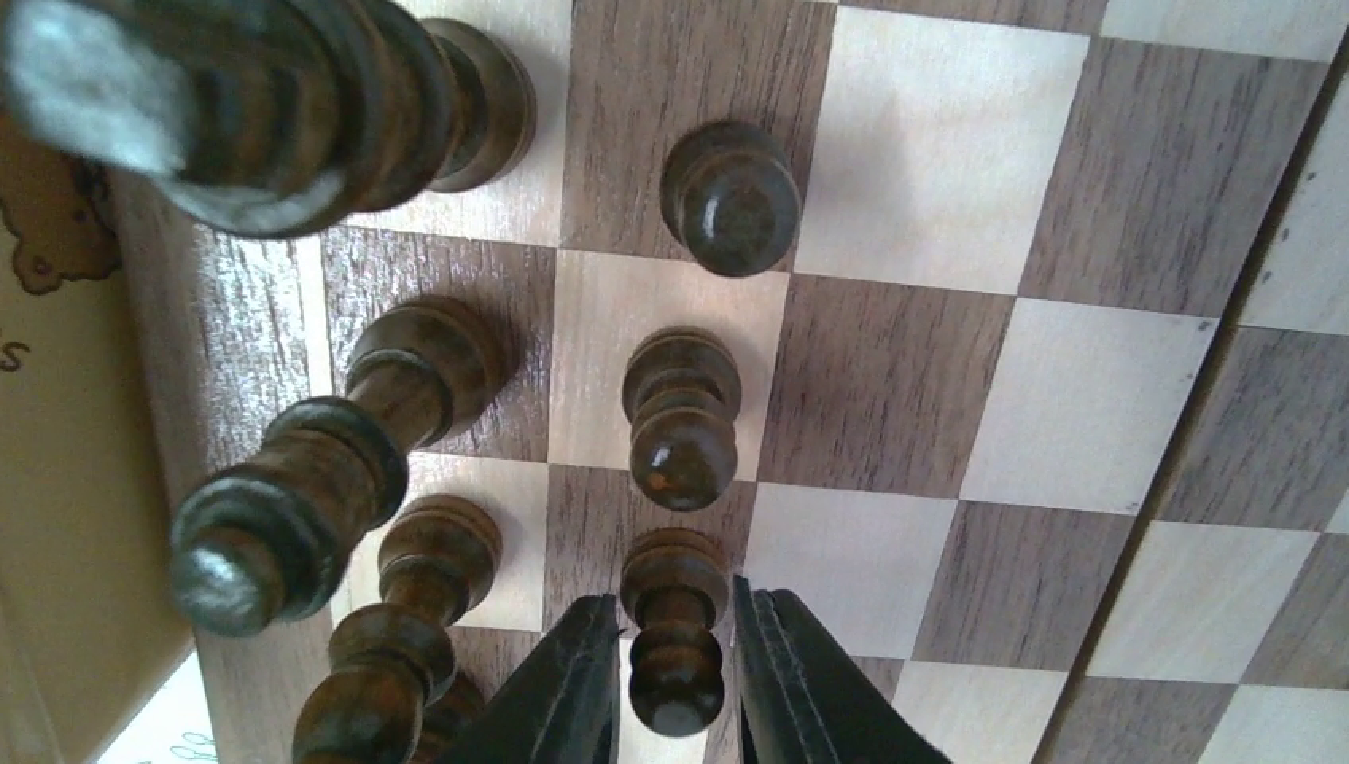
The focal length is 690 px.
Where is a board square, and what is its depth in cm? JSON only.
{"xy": [939, 142], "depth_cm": 8.1}
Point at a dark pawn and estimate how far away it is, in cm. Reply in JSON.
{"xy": [681, 381], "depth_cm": 8.0}
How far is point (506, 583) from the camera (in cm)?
10.5
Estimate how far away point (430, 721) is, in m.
0.104
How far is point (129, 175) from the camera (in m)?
0.082
